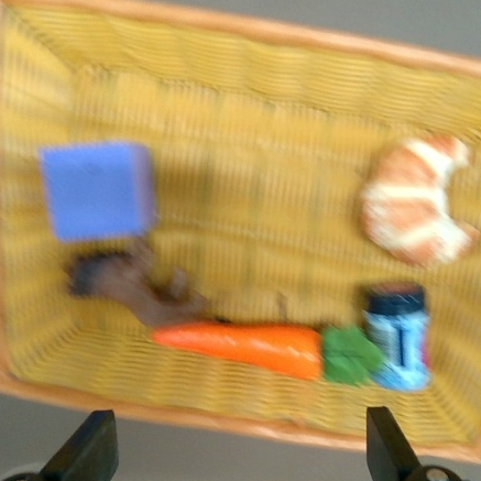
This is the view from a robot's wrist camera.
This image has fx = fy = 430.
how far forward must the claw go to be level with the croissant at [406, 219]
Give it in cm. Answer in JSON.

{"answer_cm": 15.1}

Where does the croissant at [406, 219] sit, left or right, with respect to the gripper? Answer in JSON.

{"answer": "right"}

